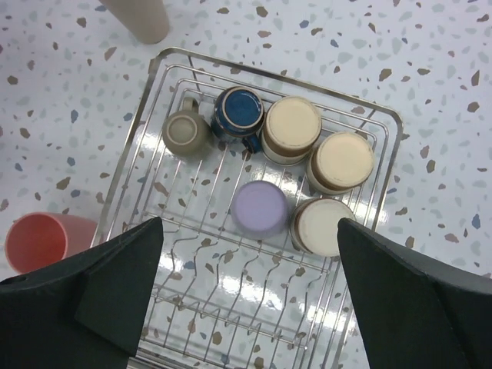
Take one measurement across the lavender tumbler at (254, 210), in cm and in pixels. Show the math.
Physical size ≈ 6.2 cm
Edge pixels: (232, 218), (286, 200)
Size in pixels = √((286 - 232)² + (218 - 200)²) = 57 px
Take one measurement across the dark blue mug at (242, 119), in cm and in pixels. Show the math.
Physical size ≈ 6.3 cm
Edge pixels: (212, 116), (262, 121)
Size in pixels = √((262 - 212)² + (121 - 116)²) = 50 px
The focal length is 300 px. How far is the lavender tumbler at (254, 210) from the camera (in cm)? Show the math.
Distance = focal length · physical size / size in pixels = 300 · 6.2 / 57 = 32.6 cm
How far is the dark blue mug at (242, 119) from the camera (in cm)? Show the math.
Distance = focal length · physical size / size in pixels = 300 · 6.3 / 50 = 37.8 cm
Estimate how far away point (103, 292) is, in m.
0.092
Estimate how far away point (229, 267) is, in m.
0.450
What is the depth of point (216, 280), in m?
0.449
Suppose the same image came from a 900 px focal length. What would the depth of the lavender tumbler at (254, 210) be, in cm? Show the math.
Distance = focal length · physical size / size in pixels = 900 · 6.2 / 57 = 97.9 cm
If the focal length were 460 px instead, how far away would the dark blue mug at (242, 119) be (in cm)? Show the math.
Distance = focal length · physical size / size in pixels = 460 · 6.3 / 50 = 58.0 cm
